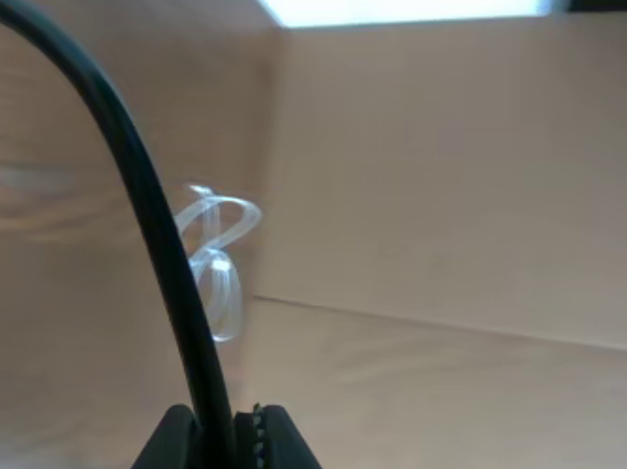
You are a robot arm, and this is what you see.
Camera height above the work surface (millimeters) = 317
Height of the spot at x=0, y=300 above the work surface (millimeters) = 0
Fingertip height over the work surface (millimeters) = 281
